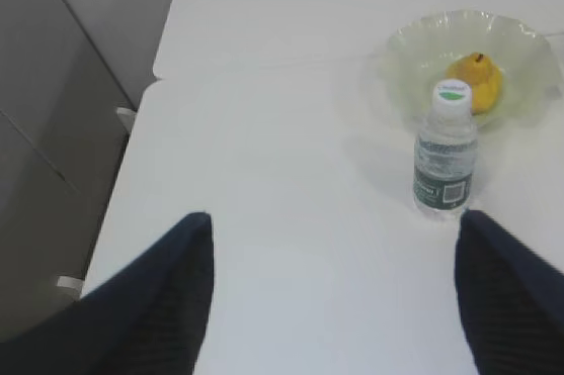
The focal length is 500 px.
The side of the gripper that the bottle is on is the right.
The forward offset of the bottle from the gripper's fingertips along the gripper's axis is 304 mm.
